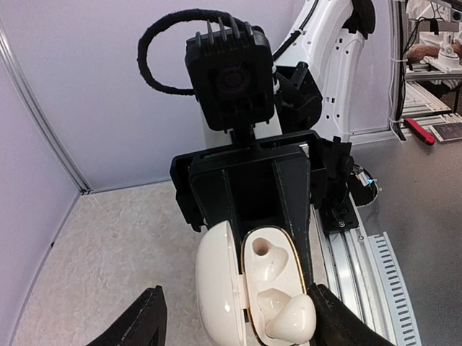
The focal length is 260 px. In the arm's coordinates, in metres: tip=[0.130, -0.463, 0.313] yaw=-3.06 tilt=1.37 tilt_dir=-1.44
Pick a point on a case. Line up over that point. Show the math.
Case: pixel (217, 289)
Going straight down, the gripper lands at: (234, 299)
Offset right in the image ≈ 0.000 m
Offset up in the image ≈ -0.004 m
Image right, in the arm's axes = (cos(yaw), sin(yaw)) = (cos(-3.06), sin(-3.06)) = (-0.997, -0.082)
Image up, in the arm's axes = (-sin(yaw), cos(yaw)) = (0.082, -0.997)
Move = offset right * image right + offset up * image up = 0.000 * (-0.997, -0.082) + (-0.004) * (0.082, -0.997) = (0.000, 0.004) m
Target = tip + move = (0.130, -0.463) + (0.000, 0.004) = (0.130, -0.459) m
Length of the move = sqrt(0.000^2 + 0.004^2) = 0.004 m
Lined up to begin with (within 0.02 m)? 0.004 < 0.02, so yes
